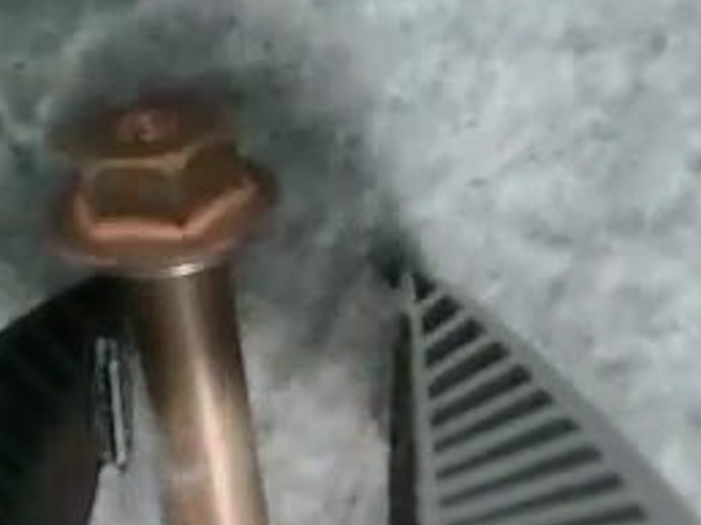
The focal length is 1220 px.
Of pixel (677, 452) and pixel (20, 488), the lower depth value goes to pixel (20, 488).
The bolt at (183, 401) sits 11.4 centimetres from the camera.
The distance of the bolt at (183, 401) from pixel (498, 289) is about 3.1 centimetres.
